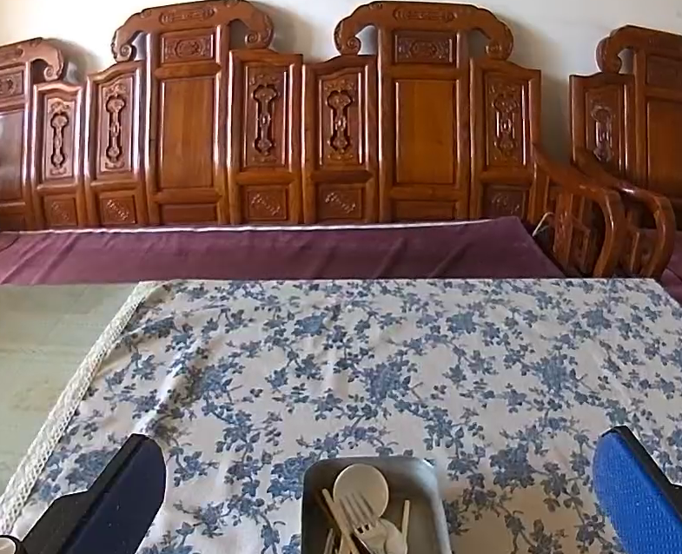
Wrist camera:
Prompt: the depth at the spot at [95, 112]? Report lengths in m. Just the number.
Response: 1.539

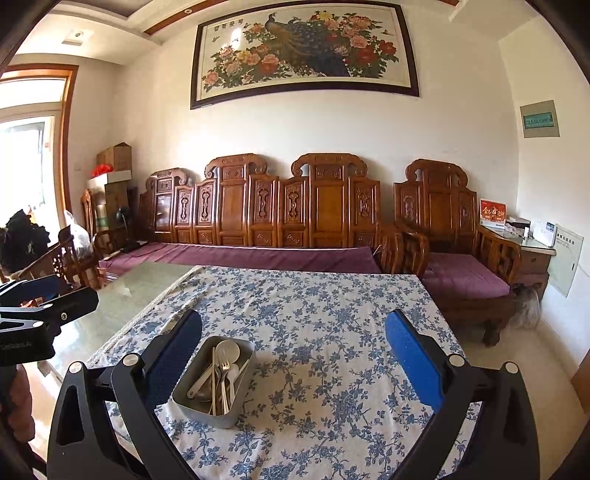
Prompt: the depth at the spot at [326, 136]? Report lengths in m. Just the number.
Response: 1.461

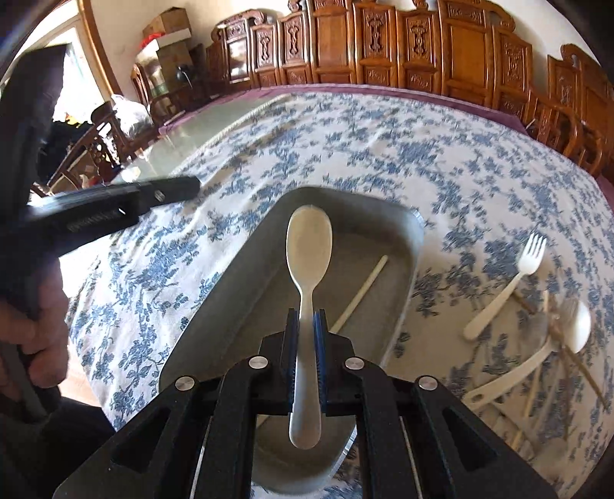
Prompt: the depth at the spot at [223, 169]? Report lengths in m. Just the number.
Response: 0.356

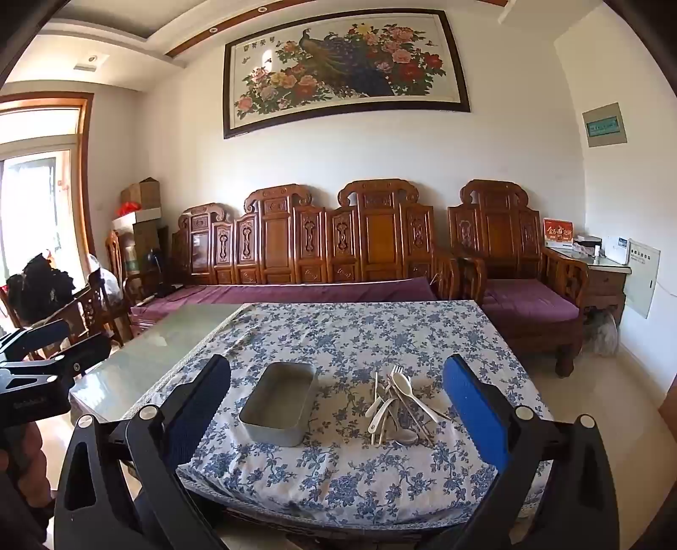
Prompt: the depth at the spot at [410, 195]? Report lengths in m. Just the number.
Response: 1.557

